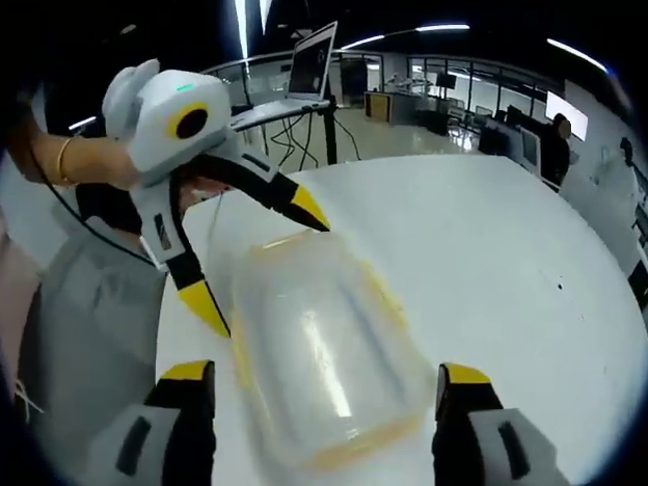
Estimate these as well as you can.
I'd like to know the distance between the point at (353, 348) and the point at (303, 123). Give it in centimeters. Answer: 446.8
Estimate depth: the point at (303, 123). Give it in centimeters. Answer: 386.9
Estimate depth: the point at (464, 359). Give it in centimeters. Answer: 16.4
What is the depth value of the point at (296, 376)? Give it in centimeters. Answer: 17.3
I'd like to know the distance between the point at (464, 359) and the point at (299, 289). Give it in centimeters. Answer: 20.1
